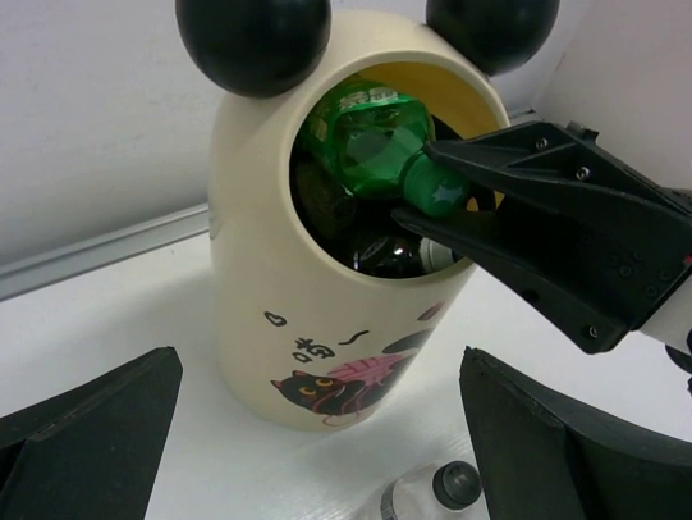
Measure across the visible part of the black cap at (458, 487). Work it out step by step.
True span ≈ 2.9 cm
Edge pixels: (447, 465), (467, 506)
Span in pixels = √((467 - 447)² + (506 - 465)²) = 46 px
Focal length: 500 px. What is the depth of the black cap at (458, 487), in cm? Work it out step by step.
Depth = focal length · true span / span in pixels = 500 · 2.9 / 46 = 31.5 cm
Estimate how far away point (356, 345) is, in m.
0.34
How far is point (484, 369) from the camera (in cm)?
12.6
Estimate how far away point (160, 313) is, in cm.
53.2
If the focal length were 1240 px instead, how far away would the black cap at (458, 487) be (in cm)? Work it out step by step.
Depth = focal length · true span / span in pixels = 1240 · 2.9 / 46 = 78.2 cm
